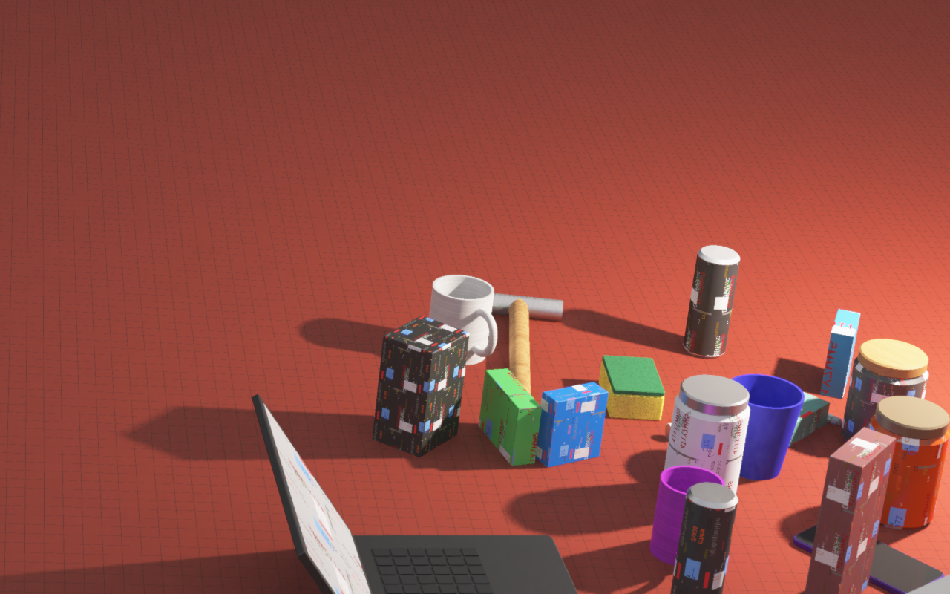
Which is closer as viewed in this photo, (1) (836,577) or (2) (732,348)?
(1) (836,577)

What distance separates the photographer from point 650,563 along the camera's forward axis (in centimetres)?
296.5

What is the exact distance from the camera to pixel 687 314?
11.760 ft

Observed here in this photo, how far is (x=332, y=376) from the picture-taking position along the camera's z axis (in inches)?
129.81

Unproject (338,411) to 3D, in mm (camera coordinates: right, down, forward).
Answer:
(-157, 133, 3214)

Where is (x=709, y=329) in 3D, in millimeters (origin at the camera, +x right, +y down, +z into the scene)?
(291, 40, 3445)

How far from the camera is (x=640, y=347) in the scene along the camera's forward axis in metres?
3.473

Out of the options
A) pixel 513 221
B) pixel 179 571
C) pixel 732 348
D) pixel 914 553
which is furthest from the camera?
pixel 513 221

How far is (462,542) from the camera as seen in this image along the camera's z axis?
9.632ft

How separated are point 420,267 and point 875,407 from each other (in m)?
0.683

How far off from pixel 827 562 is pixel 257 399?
2.012 feet

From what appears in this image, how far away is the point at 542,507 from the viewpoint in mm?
3054

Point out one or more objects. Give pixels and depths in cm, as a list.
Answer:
- mug (466, 312): 333.8 cm
- jar (912, 459): 305.8 cm

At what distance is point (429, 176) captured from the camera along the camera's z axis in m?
3.930

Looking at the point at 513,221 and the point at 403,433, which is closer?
the point at 403,433

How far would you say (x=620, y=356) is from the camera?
3.348 m

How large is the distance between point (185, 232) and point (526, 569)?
939 mm

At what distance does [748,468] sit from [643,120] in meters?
1.175
